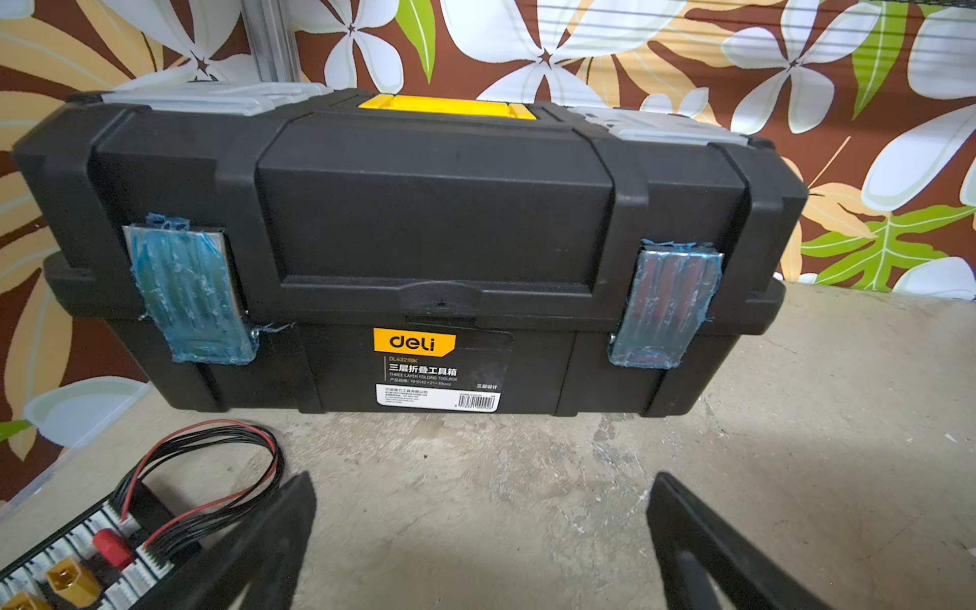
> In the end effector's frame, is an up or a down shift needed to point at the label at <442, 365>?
down
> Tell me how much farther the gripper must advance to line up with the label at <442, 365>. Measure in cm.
11.6 centimetres
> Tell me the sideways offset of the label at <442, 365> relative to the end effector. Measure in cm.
left by 2.7 centimetres
